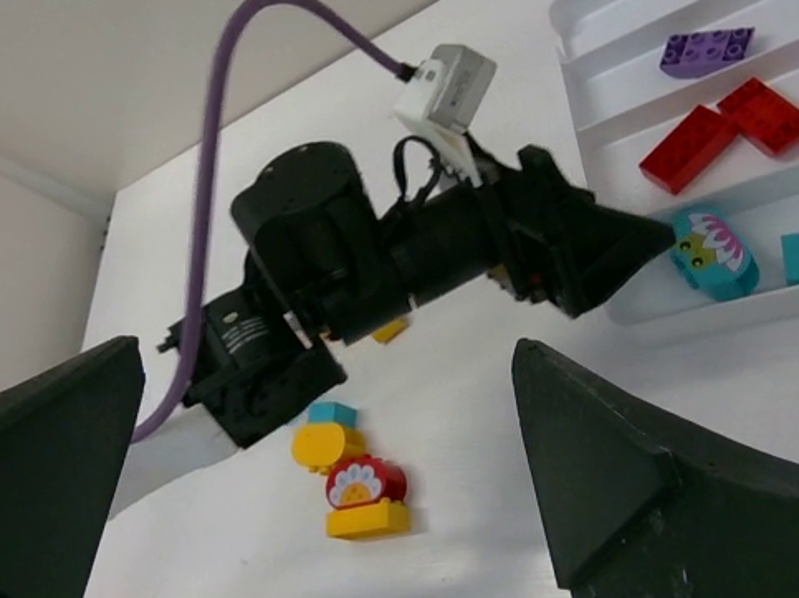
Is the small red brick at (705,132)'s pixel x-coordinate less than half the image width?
No
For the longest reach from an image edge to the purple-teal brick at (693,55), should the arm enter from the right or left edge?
Left
